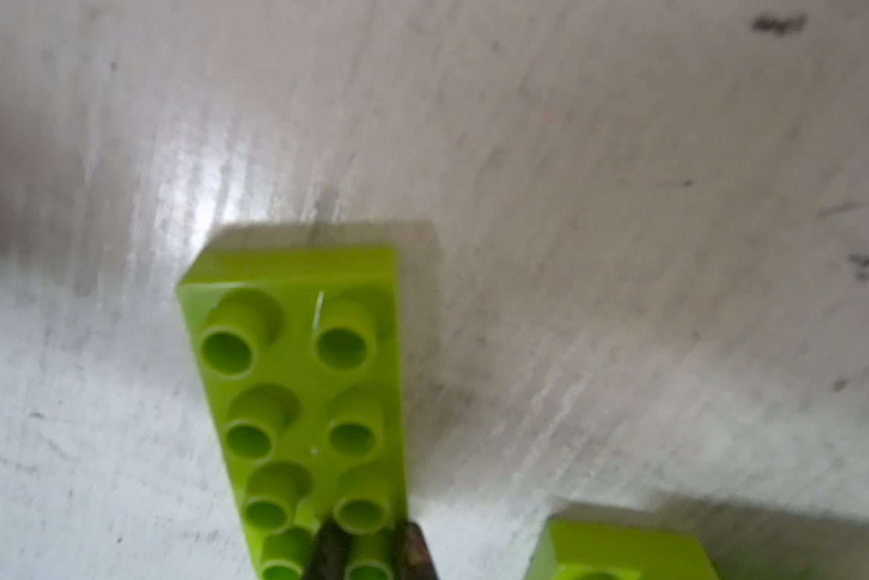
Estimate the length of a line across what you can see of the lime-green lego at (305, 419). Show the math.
True size ≈ 3.1 cm
Edges: (215, 423), (401, 416)
Apparent size = sqrt((401 - 215)^2 + (423 - 416)^2) = 186 px
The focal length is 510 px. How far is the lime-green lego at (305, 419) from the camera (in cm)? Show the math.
Depth = focal length * true size / apparent size = 510 * 3.1 / 186 = 8.5 cm
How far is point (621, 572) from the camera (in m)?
0.10
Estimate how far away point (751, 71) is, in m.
0.07
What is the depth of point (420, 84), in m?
0.07
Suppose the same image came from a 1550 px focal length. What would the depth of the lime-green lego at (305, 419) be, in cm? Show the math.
Depth = focal length * true size / apparent size = 1550 * 3.1 / 186 = 25.8 cm
